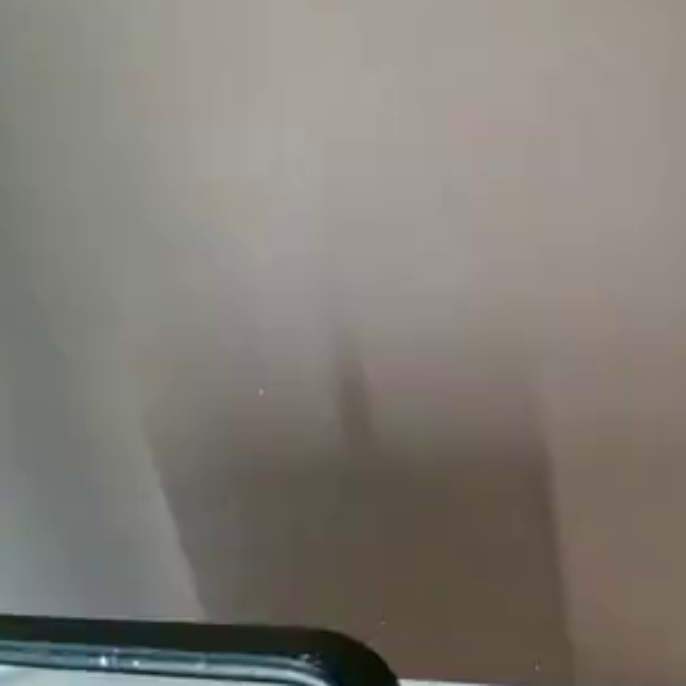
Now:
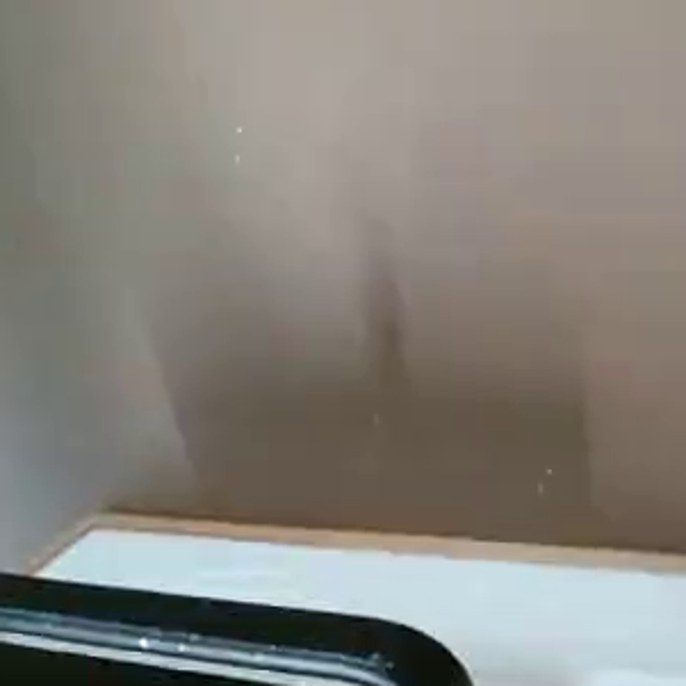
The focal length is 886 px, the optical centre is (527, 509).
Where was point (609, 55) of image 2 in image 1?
[561, 331]
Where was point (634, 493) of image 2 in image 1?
[615, 684]
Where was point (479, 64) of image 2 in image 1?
[456, 339]
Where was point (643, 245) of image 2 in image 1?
[603, 476]
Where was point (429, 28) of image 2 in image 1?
[413, 313]
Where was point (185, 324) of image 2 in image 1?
[216, 545]
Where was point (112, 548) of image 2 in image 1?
out of view
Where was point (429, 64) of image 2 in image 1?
[415, 340]
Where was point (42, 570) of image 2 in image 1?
out of view
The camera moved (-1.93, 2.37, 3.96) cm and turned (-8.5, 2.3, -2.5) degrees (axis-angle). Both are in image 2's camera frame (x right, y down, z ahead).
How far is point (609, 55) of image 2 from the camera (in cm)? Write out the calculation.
In image 1: (561, 331)
Lens distortion: small
With the camera's turn undone = (561, 331) rotated by (8.5, -2.3, 2.5) degrees = (537, 190)
Disparity in y = 190 − 55 = 135 px
Pixels from centre = 190 − 509 = -319 px
Depth = (focal length × move down − pixels from centre × move ahead) / disparity = (886 × 2.37 − (-319) × 3.96) / 135 = (2099.82 − (-1263.24)) / 135 = 3363.06 / 135 = 24.9 cm
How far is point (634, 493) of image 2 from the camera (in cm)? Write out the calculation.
In image 1: (615, 684)
Lens distortion: small
With the camera's turn undone = (615, 684) rotated by (8.5, -2.3, 2.5) degrees = (573, 553)
Disparity in x = 573 − 634 = -61 px
Pixels from centre = 573 − 527 = 46 px
Depth = (focal length × move right − pixels from centre × move ahead) / disparity = (886 × (-1.93) − 46 × 3.96) / (-61) = (-1709.98 − 182.16) / (-61) = -1892.14 / (-61) = 31.0 cm
